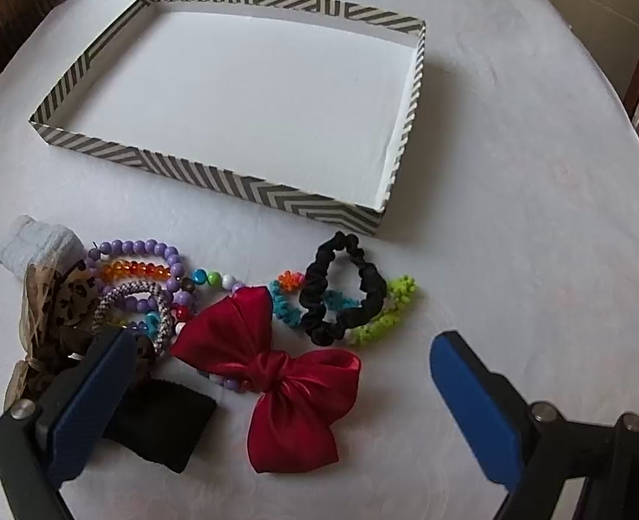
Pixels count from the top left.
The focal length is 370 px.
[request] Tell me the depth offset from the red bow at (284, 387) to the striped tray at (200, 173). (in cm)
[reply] In this image, the striped tray at (200, 173) is behind the red bow at (284, 387) by roughly 5.0 centimeters.
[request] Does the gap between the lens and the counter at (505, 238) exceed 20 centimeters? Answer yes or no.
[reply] yes
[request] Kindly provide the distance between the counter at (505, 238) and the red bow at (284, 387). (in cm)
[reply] Taking depth into account, the counter at (505, 238) and the red bow at (284, 387) are 18.9 centimeters apart.
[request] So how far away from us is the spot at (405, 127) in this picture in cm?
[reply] The spot at (405, 127) sits 25.4 centimeters from the camera.
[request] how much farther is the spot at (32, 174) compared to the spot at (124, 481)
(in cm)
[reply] Along the viewing axis, the spot at (32, 174) lies beyond the spot at (124, 481) by 8.9 centimeters.
